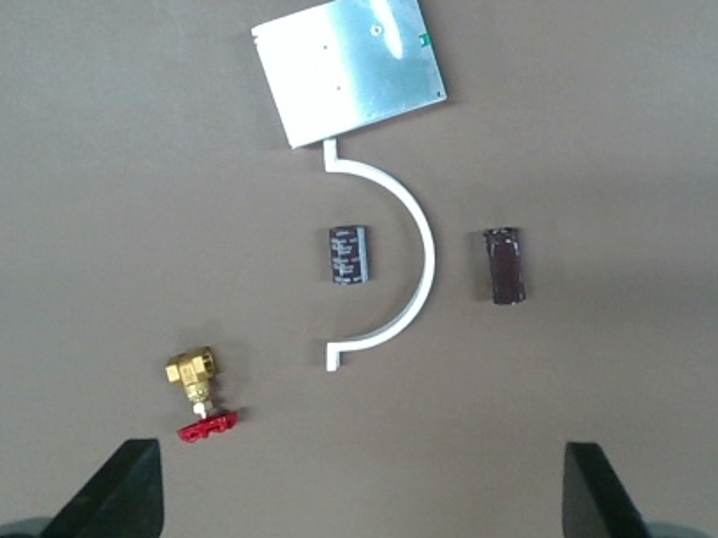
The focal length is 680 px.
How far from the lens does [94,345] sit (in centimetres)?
63.0

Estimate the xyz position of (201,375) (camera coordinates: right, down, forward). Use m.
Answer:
(-0.135, 0.091, 0.608)

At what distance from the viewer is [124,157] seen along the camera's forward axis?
0.592m

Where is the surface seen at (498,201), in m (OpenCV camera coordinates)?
(0.121, -0.059, 0.579)

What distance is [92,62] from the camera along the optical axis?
0.576 metres

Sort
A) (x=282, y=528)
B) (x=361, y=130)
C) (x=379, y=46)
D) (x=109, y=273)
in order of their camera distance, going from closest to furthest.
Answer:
(x=379, y=46)
(x=361, y=130)
(x=109, y=273)
(x=282, y=528)

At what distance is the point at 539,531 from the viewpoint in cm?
64.2

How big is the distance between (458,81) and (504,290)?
0.589 ft

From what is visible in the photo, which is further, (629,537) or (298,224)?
(298,224)

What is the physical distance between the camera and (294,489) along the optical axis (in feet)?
2.124

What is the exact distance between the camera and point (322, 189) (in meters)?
0.587

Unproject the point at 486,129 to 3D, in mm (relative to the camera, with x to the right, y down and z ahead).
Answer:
(108, -119, 567)

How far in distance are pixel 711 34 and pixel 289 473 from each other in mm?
535

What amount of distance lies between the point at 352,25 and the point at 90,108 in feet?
0.781

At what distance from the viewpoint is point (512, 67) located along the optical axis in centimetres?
55.4

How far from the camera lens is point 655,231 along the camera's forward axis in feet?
1.887

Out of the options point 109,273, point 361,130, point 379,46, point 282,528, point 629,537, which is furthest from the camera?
point 282,528

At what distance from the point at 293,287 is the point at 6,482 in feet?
1.074

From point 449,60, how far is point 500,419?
321 millimetres

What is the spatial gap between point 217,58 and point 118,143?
4.41 inches

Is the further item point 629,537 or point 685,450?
point 685,450

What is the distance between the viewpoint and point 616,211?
1.882 ft

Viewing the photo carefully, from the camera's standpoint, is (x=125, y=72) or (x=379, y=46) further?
(x=125, y=72)
